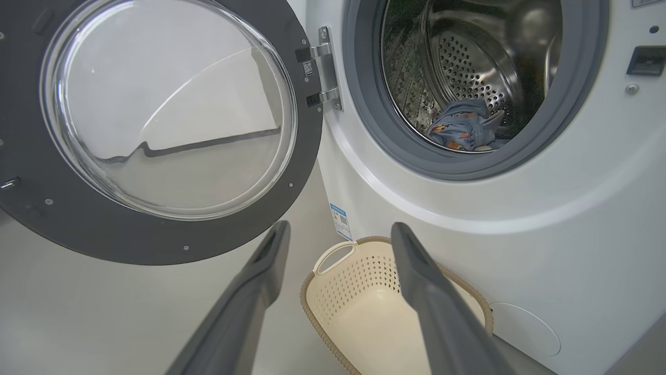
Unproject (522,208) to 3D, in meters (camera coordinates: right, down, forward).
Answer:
(0.234, 0.027, 0.305)

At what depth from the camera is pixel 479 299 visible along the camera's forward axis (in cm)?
37.6

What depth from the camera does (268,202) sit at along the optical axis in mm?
480

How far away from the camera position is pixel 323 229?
2.560ft

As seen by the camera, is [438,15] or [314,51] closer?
[314,51]

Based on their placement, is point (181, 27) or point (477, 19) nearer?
point (181, 27)

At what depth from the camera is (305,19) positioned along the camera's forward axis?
16.62 inches

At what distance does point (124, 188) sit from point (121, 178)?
13mm

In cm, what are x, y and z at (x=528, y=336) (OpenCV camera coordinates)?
(29.5, 22.3, 36.6)

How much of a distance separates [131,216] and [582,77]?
0.526 meters

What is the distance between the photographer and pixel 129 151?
1.155 feet

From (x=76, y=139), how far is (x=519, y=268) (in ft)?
1.963

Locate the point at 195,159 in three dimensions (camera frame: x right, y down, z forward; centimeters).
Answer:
(-21.6, -4.3, 40.4)

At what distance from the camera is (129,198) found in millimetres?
350

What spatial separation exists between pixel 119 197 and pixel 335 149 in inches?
14.44

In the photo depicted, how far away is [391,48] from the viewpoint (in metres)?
0.526

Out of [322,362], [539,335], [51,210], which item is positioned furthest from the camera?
[322,362]

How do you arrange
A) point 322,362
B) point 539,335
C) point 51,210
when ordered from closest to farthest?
point 51,210 < point 539,335 < point 322,362

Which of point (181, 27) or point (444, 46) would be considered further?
point (444, 46)

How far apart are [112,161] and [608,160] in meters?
0.567

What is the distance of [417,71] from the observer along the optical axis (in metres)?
0.589

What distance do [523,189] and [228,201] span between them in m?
0.432

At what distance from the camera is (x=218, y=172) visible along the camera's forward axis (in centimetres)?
42.6
